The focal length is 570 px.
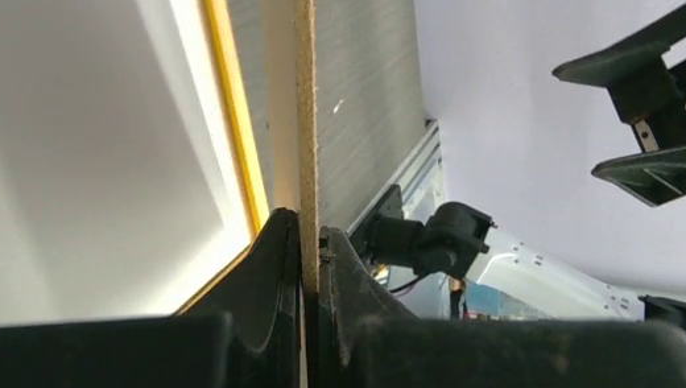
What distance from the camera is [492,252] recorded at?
674 mm

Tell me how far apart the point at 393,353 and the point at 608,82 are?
0.512 meters

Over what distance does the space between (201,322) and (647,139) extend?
51.9cm

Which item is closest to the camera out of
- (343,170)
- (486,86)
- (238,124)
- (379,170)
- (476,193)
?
(238,124)

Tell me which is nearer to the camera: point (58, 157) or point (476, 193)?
point (58, 157)

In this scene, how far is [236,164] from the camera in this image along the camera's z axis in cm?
49.8

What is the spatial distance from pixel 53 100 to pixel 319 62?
328 mm

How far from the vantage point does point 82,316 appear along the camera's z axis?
1.215 feet

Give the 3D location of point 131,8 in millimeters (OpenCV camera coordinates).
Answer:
(-145, -127, 377)

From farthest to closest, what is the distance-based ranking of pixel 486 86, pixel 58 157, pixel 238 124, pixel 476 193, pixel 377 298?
1. pixel 476 193
2. pixel 486 86
3. pixel 238 124
4. pixel 58 157
5. pixel 377 298

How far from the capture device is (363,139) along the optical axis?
2.388ft

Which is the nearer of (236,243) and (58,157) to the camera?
(58,157)

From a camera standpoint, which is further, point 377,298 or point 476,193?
point 476,193

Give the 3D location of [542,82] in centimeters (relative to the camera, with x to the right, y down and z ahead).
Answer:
(31.0, -17.3, 88.2)

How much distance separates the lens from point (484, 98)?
93.6 centimetres

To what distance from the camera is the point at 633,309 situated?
667mm

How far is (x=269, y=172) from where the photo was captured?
1.794ft

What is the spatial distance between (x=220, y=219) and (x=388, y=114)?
1.238ft

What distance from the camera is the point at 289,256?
0.111m

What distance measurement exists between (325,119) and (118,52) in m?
0.295

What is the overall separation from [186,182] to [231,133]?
0.065 meters

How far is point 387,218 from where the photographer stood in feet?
2.499

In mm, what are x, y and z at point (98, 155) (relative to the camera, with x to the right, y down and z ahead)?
(-160, -26, 367)
